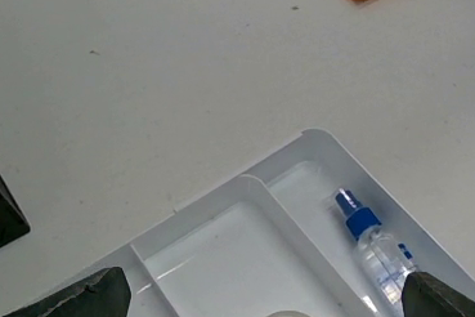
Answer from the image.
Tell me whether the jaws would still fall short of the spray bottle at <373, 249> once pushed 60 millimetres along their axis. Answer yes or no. Yes.
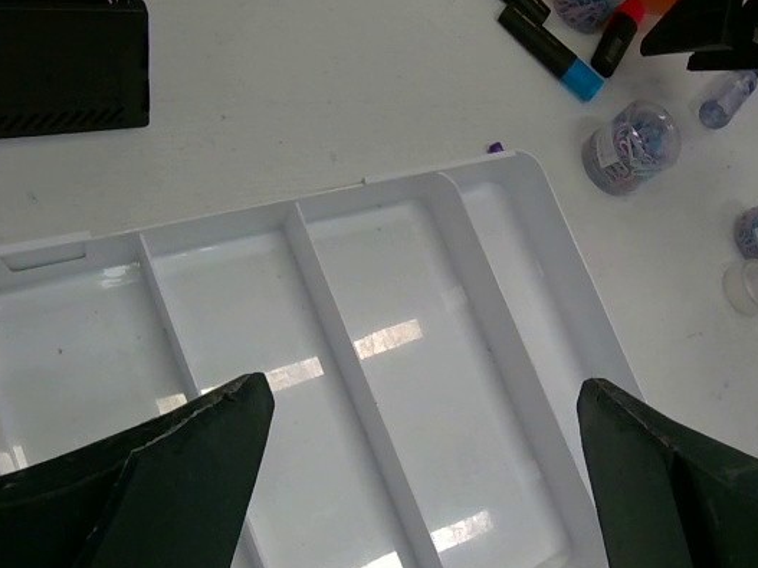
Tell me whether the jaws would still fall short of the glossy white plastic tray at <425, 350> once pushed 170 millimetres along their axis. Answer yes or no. No.
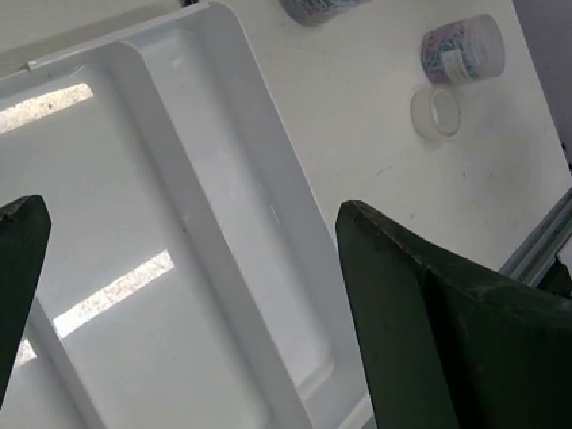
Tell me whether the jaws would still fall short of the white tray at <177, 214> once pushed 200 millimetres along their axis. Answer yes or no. No.
